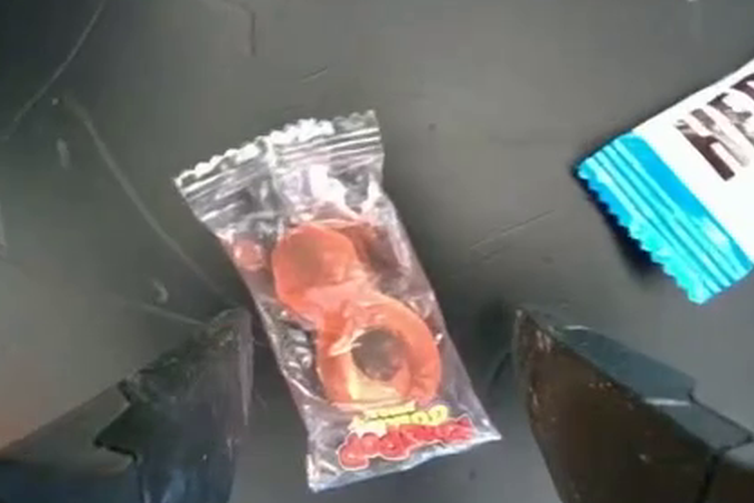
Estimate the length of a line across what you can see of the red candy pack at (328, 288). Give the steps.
Physical size ≈ 7.2 cm
Endpoints: (269, 135), (399, 468)
Size in the image = √((399 − 269)² + (468 − 135)²) = 357 px
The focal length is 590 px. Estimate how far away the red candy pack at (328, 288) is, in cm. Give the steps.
Depth = focal length × physical size / size in the image = 590 × 7.2 / 357 = 11.9 cm
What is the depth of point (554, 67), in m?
0.117
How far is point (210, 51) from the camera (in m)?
0.121
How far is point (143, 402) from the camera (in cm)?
6.9
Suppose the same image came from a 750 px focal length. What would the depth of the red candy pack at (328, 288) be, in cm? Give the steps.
Depth = focal length × physical size / size in the image = 750 × 7.2 / 357 = 15.1 cm
